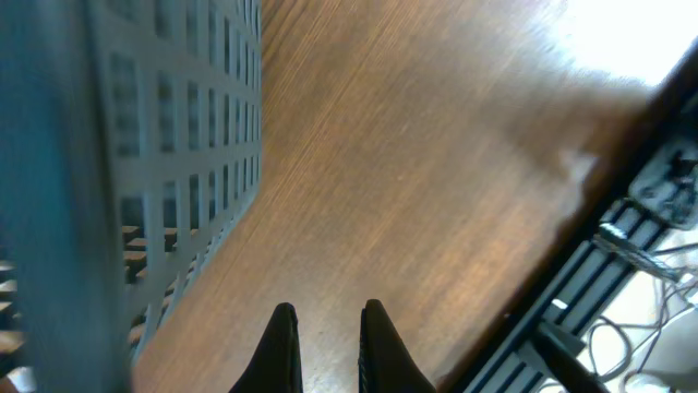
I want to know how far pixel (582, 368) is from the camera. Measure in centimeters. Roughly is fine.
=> 28 cm.
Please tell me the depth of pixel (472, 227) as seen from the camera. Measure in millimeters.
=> 336 mm.
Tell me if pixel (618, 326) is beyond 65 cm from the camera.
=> No.
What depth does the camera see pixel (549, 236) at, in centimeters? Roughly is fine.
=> 33 cm.
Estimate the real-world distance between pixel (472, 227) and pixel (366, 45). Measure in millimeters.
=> 193 mm.
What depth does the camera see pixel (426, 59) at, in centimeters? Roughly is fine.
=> 31 cm.
